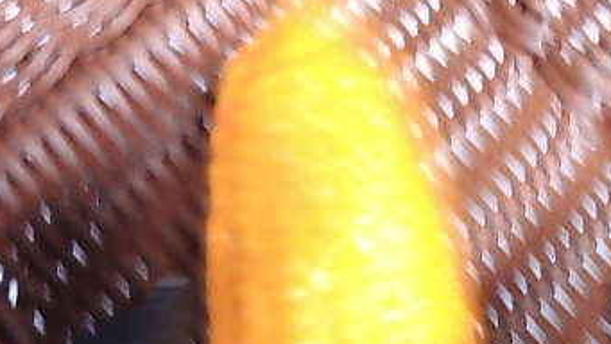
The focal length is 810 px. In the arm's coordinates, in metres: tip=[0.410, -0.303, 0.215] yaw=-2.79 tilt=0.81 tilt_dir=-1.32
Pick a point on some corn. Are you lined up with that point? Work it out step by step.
Corn: pixel (348, 316)
Where the gripper would land, going straight down: (403, 304)
Error right in the picture: about -0.009 m
Error up in the picture: about -0.003 m
Picture right, in the arm's axes = (cos(yaw), sin(yaw)) = (cos(-2.79), sin(-2.79)) = (-0.939, -0.344)
Picture up, in the arm's axes = (-sin(yaw), cos(yaw)) = (0.344, -0.939)
Move = error right * picture right + error up * picture up = -0.009 * (-0.939, -0.344) + (-0.003) * (0.344, -0.939) = (0.007, 0.006) m
Goal = tip + move = (0.410, -0.303) + (0.007, 0.006) = (0.417, -0.297) m
Distance to move = sqrt(0.007^2 + 0.006^2) = 0.009 m
Lined up (within 0.02 m)? 0.009 < 0.02, so yes
